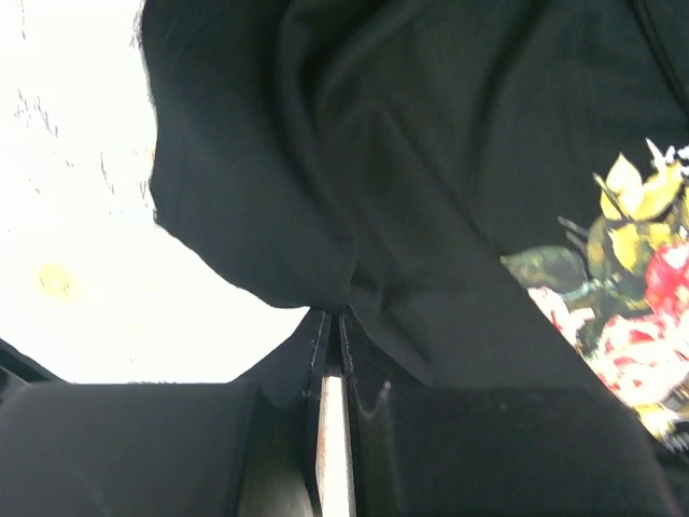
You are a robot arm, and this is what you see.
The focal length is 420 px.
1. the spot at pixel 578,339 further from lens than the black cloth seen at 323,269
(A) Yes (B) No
A
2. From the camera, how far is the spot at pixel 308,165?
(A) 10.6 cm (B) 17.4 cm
B
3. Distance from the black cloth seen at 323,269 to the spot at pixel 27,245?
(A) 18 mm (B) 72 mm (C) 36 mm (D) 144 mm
D
